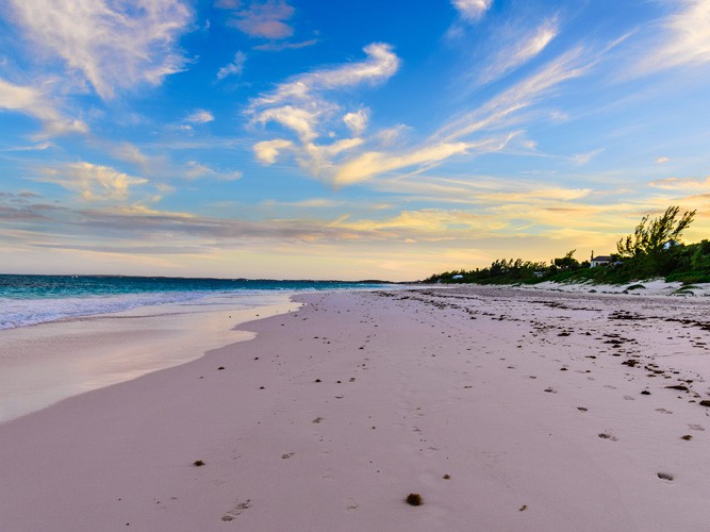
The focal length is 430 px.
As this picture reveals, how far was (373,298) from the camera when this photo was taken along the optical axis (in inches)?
1679

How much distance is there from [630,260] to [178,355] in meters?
60.5

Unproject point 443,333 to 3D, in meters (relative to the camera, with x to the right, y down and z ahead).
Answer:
(2.71, 2.08, 13.07)

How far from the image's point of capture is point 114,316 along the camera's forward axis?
20811 mm

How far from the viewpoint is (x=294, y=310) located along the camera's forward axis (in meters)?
26.0

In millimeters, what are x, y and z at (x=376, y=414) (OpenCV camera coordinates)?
(272, 1876, 5408)

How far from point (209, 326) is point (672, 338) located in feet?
49.5

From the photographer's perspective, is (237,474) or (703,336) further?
(703,336)

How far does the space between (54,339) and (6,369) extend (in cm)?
454

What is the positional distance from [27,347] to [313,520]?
1130cm

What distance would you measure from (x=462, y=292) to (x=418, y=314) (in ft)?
120

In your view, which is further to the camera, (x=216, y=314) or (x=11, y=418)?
(x=216, y=314)

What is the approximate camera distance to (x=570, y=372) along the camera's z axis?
733 cm

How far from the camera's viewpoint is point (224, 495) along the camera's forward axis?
3449 mm

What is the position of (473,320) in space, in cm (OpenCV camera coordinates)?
(465, 216, 1671)

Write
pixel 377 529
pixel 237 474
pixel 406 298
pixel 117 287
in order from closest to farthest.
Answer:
pixel 377 529, pixel 237 474, pixel 406 298, pixel 117 287

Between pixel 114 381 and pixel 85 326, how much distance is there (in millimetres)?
10631

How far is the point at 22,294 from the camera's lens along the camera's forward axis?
40.3 metres

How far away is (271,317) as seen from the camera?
20529 millimetres

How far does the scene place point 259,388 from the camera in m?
6.87

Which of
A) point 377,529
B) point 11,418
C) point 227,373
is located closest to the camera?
point 377,529

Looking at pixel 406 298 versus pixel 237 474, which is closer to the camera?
pixel 237 474

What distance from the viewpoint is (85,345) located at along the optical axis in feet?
38.3
